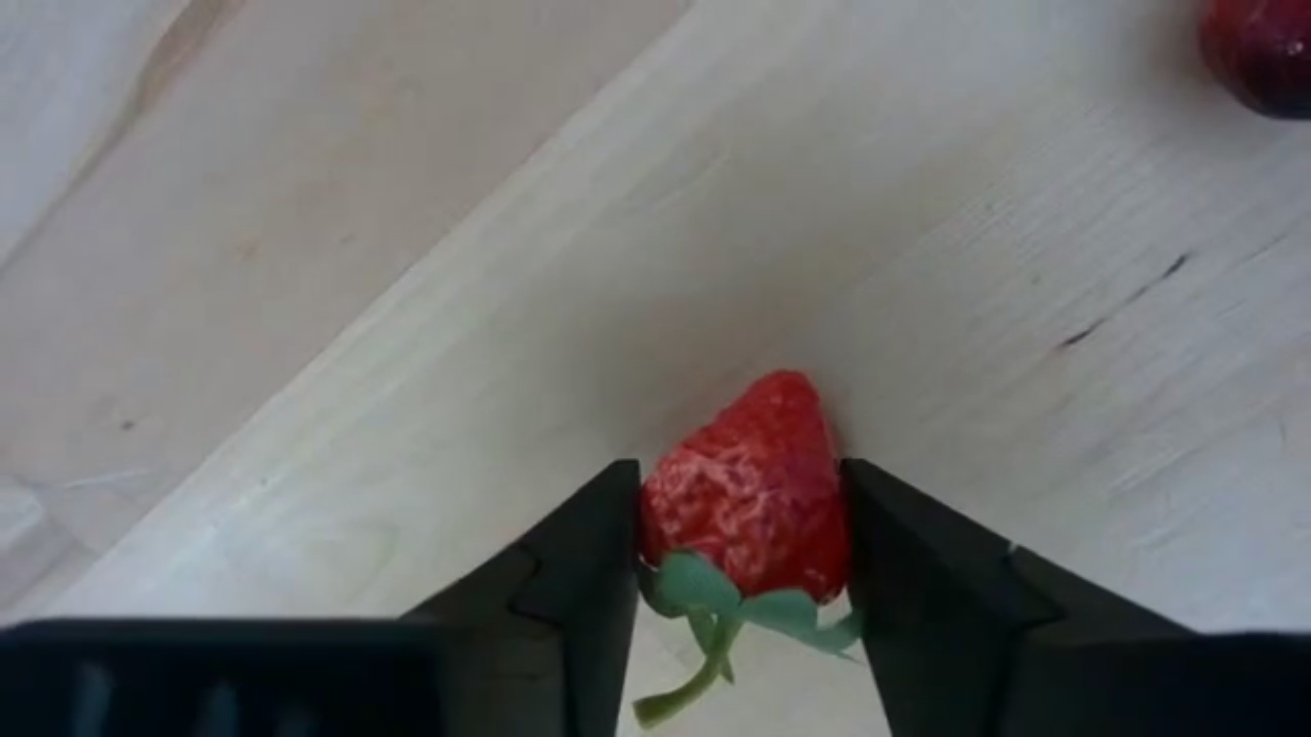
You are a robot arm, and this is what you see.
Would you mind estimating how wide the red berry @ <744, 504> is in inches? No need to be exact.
1
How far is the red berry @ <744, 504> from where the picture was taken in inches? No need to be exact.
4
